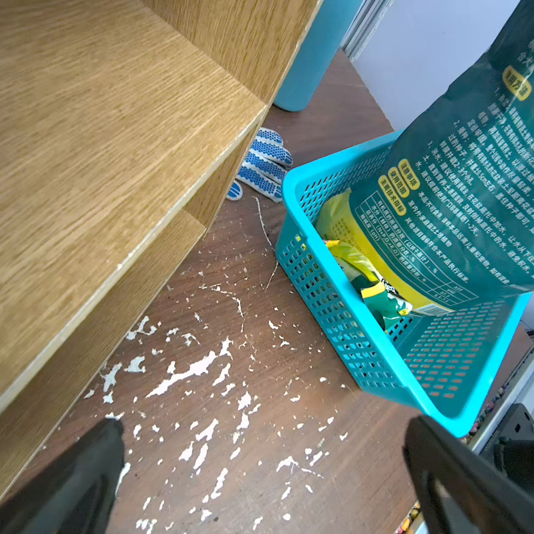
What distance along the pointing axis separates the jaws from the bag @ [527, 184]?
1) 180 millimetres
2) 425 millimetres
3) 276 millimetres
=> 1) 180 millimetres
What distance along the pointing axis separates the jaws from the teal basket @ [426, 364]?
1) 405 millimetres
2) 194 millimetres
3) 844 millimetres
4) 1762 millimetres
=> 2) 194 millimetres
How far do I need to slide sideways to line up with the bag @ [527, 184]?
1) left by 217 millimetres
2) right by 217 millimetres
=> 2) right by 217 millimetres
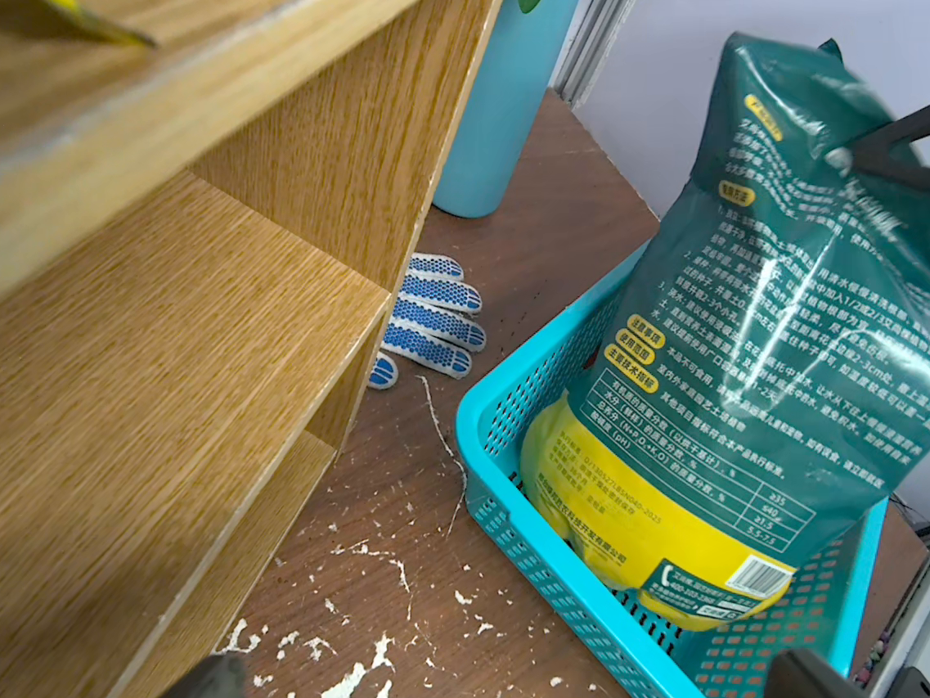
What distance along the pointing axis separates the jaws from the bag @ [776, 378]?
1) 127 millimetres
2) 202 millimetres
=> 2) 202 millimetres
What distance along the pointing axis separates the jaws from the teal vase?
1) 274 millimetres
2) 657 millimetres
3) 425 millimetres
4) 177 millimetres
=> 3) 425 millimetres
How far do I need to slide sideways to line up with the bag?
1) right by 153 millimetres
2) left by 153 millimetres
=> 1) right by 153 millimetres
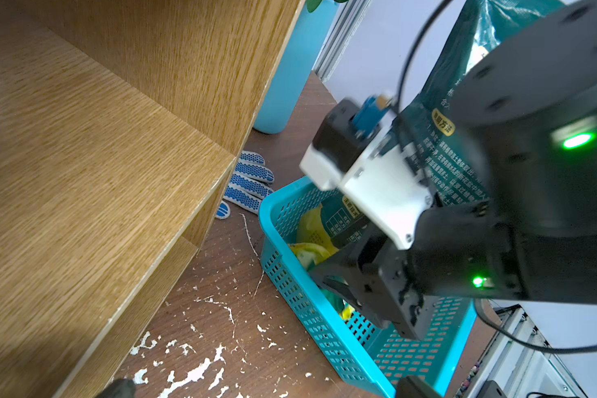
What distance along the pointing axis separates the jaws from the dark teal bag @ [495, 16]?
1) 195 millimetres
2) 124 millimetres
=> 1) 195 millimetres
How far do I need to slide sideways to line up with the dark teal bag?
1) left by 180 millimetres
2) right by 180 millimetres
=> 2) right by 180 millimetres
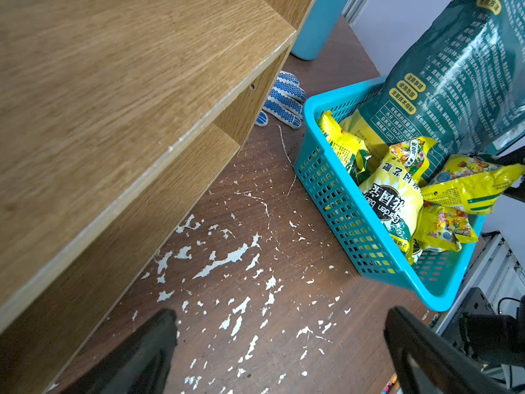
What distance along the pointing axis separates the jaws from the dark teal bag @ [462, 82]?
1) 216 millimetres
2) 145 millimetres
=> 1) 216 millimetres
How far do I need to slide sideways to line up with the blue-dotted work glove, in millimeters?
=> Right by 18 millimetres.
